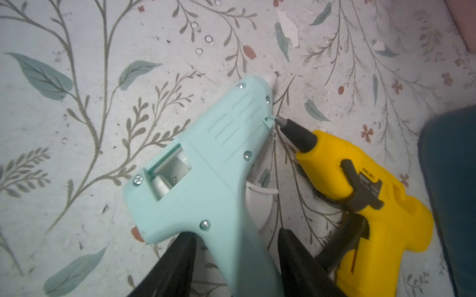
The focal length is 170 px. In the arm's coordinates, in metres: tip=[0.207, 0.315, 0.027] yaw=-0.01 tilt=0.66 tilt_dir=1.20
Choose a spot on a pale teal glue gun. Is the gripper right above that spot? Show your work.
Pale teal glue gun: pixel (184, 194)
Spot straight below the gripper: (237, 240)
Offset right in the image ≈ -0.030 m
Offset up in the image ≈ 0.026 m
Image right, in the arm's axes = (cos(yaw), sin(yaw)) = (cos(-0.01), sin(-0.01)) = (1.000, -0.010)
Image up, in the arm's axes = (-sin(yaw), cos(yaw)) = (0.010, 1.000)
Move = offset right × image right + offset up × image up = -0.030 × (1.000, -0.010) + 0.026 × (0.010, 1.000) = (-0.030, 0.026) m
Goal = tip + move = (0.207, 0.315) + (-0.030, 0.026) = (0.177, 0.341) m
Length of the move = √((-0.030)² + 0.026²) = 0.040 m
Lined up (within 0.02 m)? 0.040 ≥ 0.02, so no
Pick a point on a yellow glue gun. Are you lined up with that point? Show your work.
Yellow glue gun: pixel (344, 174)
Spot straight below the gripper: (237, 240)
Offset right in the image ≈ 0.059 m
Offset up in the image ≈ 0.035 m
Image right, in the arm's axes = (cos(yaw), sin(yaw)) = (cos(-0.01), sin(-0.01)) = (1.000, -0.010)
Image up, in the arm's axes = (-sin(yaw), cos(yaw)) = (0.010, 1.000)
Move = offset right × image right + offset up × image up = 0.059 × (1.000, -0.010) + 0.035 × (0.010, 1.000) = (0.059, 0.034) m
Goal = tip + move = (0.207, 0.315) + (0.059, 0.034) = (0.266, 0.349) m
Length of the move = √(0.059² + 0.034²) = 0.068 m
Lined up (within 0.02 m)? 0.068 ≥ 0.02, so no
